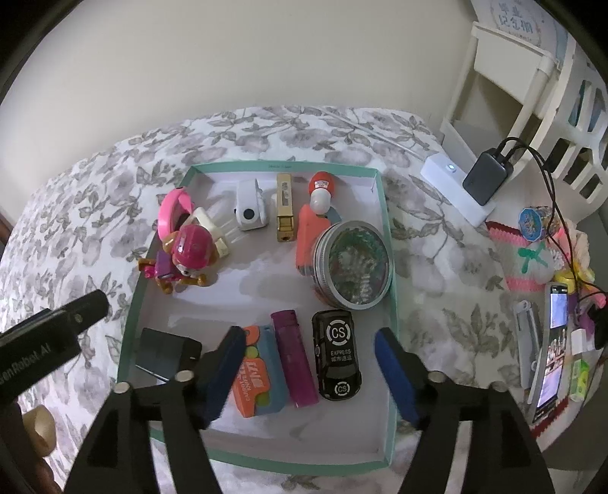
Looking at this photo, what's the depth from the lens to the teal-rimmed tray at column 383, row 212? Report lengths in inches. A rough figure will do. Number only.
9
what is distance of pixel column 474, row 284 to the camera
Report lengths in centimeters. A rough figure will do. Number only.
22
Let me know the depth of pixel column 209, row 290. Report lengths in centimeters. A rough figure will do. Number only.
21
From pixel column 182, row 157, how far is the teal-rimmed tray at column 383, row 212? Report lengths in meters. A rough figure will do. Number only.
0.31
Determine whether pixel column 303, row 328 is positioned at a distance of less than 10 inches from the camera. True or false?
True
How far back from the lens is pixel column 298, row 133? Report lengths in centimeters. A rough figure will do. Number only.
33
